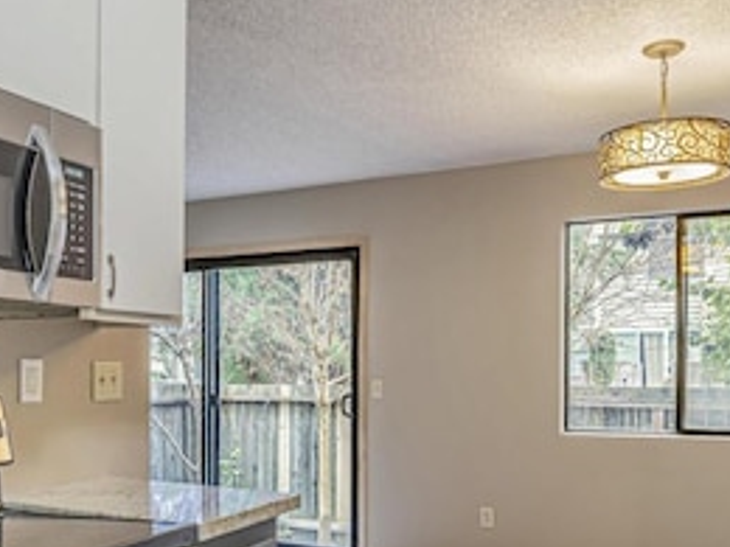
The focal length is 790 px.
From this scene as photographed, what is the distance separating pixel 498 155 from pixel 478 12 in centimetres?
188

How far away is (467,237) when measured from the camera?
15.7 ft

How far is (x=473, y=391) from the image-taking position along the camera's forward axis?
4.67m

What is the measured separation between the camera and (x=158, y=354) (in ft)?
18.4

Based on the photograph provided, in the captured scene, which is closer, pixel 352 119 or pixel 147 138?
pixel 147 138

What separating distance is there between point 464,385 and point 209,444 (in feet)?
6.19

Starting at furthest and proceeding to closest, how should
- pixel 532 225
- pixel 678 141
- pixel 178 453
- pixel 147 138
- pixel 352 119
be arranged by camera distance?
pixel 178 453 > pixel 532 225 > pixel 352 119 > pixel 678 141 > pixel 147 138

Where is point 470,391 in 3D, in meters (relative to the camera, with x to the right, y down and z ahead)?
(0.62, 0.72, 4.68)

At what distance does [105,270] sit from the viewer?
1796mm

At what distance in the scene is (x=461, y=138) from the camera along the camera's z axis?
4261 mm

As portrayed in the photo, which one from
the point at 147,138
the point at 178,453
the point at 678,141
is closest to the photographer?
the point at 147,138

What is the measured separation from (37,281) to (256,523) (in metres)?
0.77

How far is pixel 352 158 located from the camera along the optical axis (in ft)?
15.2

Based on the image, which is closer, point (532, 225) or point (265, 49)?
point (265, 49)

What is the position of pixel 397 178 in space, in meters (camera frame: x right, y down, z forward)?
(0.19, -0.57, 5.00)

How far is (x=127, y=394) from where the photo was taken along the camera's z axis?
2.30 m

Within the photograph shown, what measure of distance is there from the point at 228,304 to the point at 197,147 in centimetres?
146

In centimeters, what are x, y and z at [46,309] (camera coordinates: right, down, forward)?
(-72, 9, 175)

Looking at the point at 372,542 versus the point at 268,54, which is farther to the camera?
the point at 372,542

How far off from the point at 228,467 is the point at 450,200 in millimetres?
2351

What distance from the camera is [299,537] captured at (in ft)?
17.0

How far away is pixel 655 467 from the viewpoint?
4198mm

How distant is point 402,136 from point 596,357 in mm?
1648
